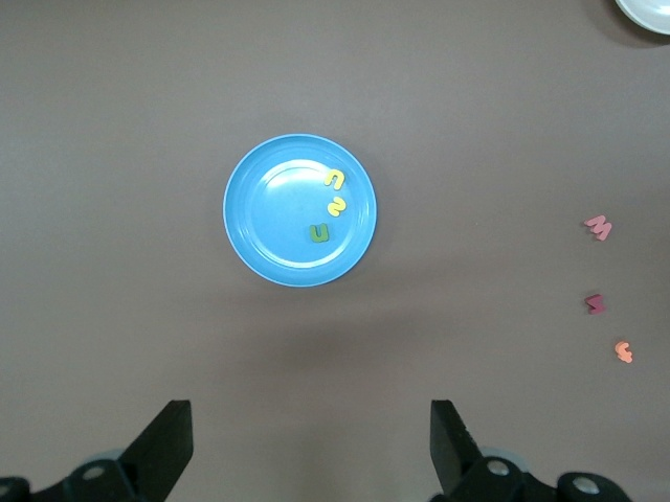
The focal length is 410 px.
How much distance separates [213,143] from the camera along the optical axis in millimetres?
533

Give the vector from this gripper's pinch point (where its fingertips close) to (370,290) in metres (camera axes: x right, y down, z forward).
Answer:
(0.054, -0.014, 0.401)

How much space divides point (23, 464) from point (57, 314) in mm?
242

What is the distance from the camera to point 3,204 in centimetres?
54.2

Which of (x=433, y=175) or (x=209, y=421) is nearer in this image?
(x=433, y=175)

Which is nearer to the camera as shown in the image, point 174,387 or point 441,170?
point 441,170

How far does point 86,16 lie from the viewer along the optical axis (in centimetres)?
50.8

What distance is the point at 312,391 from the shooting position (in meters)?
0.587

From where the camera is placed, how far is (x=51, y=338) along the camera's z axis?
0.571 meters

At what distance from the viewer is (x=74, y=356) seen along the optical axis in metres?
0.576

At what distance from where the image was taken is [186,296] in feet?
1.851

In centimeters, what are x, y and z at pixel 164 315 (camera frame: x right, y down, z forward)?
(-24.4, 8.4, 56.8)

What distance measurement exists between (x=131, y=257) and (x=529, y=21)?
61.1 centimetres

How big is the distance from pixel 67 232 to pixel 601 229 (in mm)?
731

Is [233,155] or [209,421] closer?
[233,155]

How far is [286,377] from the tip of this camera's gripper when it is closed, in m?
0.439

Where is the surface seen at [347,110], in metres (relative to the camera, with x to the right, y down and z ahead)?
(0.011, -0.190, 0.529)

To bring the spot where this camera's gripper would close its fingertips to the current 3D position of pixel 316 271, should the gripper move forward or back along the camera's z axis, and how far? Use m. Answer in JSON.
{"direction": "forward", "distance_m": 0.382}

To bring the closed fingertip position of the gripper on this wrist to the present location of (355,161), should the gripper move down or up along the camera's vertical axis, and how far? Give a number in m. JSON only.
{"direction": "up", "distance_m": 0.181}

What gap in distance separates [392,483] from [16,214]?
0.659 meters

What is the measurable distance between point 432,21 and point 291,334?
455 mm

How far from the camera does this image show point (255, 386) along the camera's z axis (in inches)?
23.04

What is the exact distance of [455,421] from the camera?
130mm

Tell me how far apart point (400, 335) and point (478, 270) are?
142mm

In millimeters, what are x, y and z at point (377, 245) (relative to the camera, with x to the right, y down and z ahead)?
(53, -14, 556)
